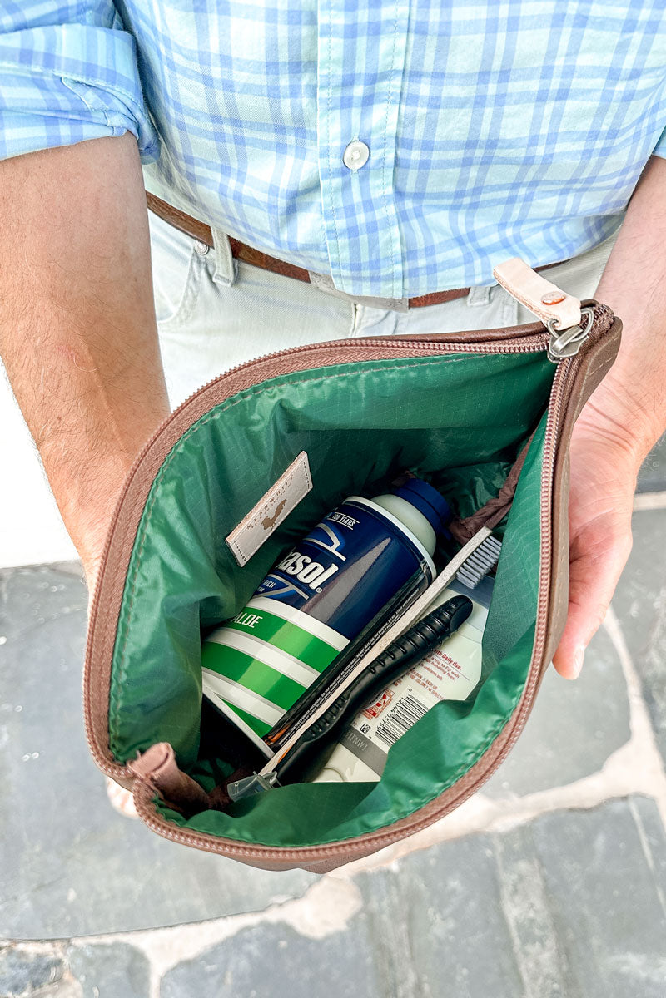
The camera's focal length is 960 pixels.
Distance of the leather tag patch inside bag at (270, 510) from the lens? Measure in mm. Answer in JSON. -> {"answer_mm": 474}
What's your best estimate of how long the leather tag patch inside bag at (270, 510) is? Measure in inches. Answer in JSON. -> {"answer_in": 2.3}
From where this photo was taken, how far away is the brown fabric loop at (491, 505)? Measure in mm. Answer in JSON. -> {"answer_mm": 517}
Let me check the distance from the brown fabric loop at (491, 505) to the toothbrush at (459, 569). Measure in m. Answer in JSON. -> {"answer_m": 0.042}
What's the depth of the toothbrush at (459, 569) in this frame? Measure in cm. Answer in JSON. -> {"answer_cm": 50.2}
